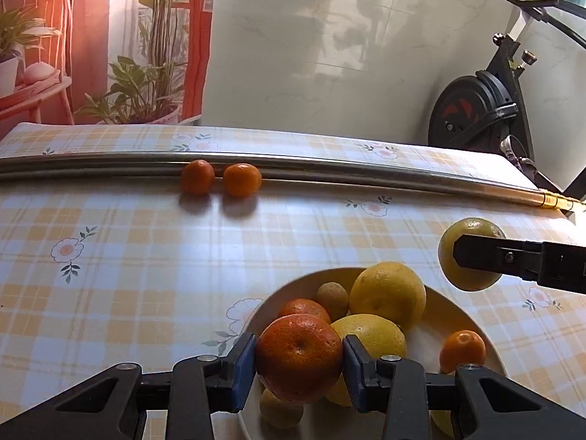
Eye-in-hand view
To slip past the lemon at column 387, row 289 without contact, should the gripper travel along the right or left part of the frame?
left
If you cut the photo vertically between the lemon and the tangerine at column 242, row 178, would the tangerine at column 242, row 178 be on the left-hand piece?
yes
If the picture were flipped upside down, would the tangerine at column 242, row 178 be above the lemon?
no
